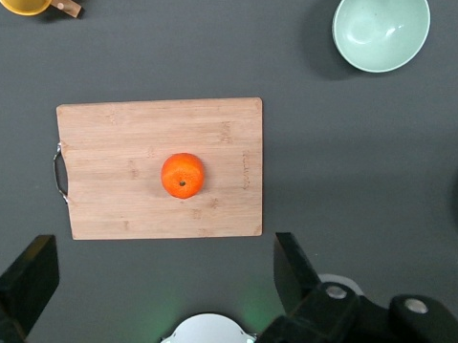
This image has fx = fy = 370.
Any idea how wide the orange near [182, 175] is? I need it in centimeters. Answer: Approximately 6.5 cm.
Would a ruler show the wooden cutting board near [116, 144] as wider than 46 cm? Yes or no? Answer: No.
